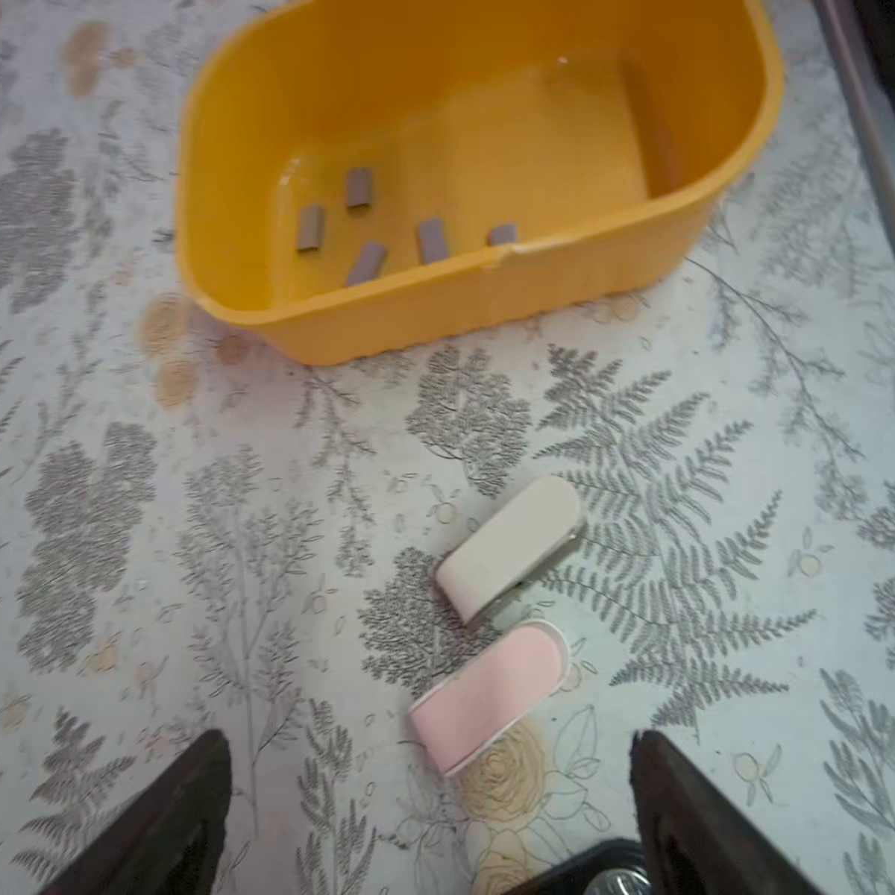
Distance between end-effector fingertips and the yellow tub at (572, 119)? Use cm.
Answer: 28.9cm.
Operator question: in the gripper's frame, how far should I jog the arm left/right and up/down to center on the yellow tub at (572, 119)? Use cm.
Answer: 7.6cm to the right, 12.4cm up.
